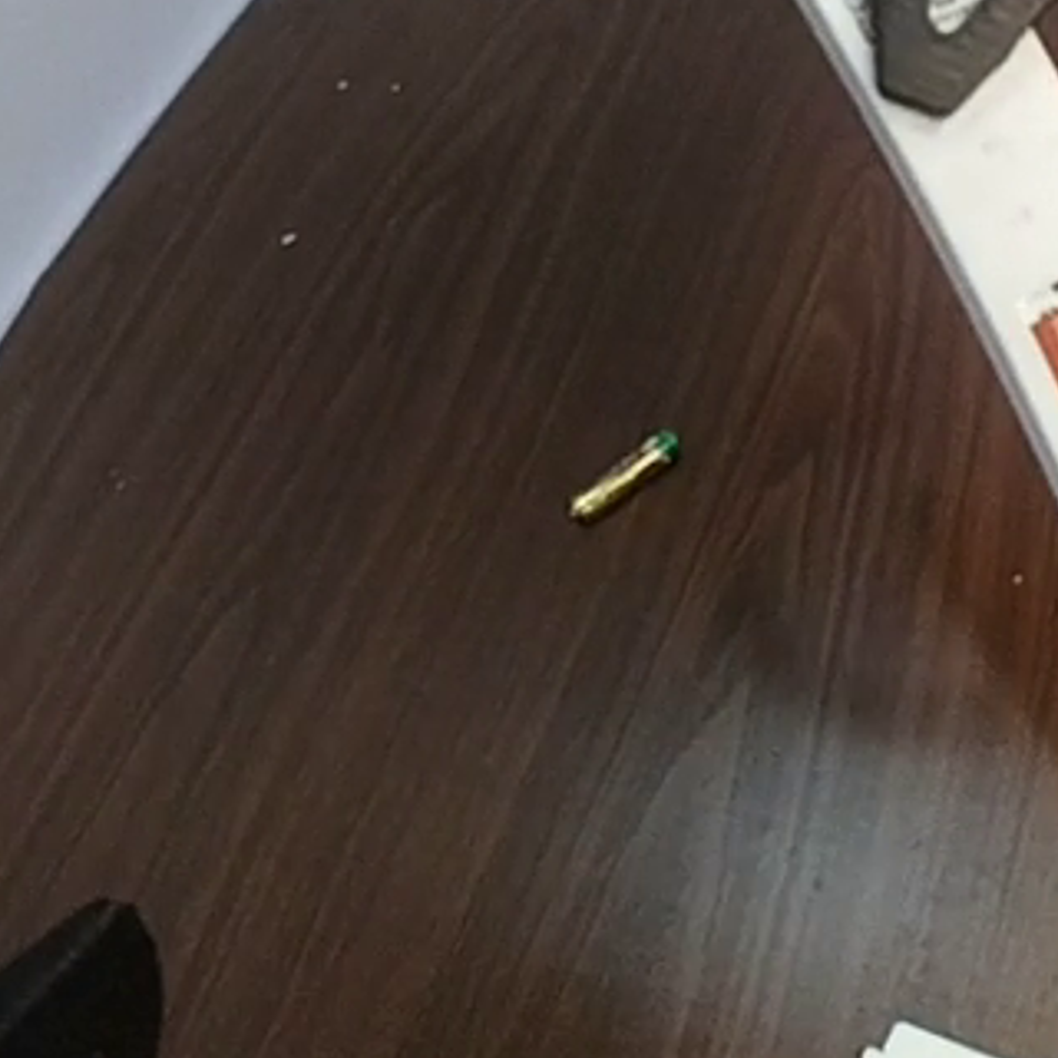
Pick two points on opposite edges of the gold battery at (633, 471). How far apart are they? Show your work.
Actual size ≈ 4.4 cm
Edge pixels: (573, 518), (675, 439)
Apparent size = √((675 - 573)² + (518 - 439)²) = 129 px
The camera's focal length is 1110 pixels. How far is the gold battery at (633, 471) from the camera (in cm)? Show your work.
Depth = focal length · actual size / apparent size = 1110 · 4.4 / 129 = 37.9 cm
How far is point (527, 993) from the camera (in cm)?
29.2
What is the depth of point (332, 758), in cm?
35.2
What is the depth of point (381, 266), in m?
0.48
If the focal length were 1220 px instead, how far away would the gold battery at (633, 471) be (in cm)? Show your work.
Depth = focal length · actual size / apparent size = 1220 · 4.4 / 129 = 41.6 cm
